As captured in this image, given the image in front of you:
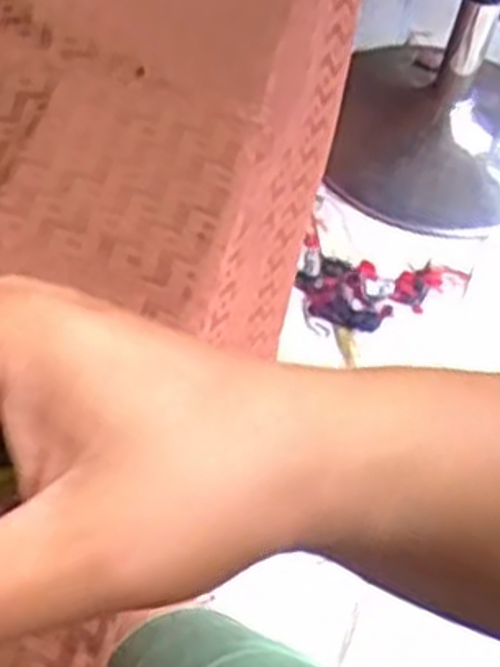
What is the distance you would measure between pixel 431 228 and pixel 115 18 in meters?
0.957

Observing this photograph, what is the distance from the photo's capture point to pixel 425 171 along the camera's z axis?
147.0 centimetres

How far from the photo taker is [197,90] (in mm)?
523

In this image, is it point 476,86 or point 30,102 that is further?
point 476,86

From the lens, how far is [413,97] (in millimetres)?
1513

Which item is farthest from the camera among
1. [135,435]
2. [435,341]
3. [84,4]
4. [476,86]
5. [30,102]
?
[476,86]

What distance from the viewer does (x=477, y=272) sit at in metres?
1.444

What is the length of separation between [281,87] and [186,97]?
0.246 ft

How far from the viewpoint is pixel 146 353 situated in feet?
0.668

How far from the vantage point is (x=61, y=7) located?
0.557m

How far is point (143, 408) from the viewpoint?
0.646 ft

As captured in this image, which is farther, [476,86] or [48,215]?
[476,86]

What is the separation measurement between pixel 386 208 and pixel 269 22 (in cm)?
90.3

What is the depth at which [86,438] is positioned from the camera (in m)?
0.192

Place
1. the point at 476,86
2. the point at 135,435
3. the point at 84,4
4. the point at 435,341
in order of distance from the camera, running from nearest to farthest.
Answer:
the point at 135,435 < the point at 84,4 < the point at 435,341 < the point at 476,86

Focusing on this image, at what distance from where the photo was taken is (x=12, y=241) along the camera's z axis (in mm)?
442

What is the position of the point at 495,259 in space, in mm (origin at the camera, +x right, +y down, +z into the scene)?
(323, -97, 1465)

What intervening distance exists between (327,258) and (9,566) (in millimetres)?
1236

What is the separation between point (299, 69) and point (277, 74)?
4.3 cm

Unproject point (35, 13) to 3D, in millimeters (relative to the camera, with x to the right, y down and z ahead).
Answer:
(-112, -166, 553)

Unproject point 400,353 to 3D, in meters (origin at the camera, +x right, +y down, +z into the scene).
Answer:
(0.181, 0.025, 1.325)

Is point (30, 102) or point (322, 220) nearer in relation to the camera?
point (30, 102)

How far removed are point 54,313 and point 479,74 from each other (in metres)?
1.519
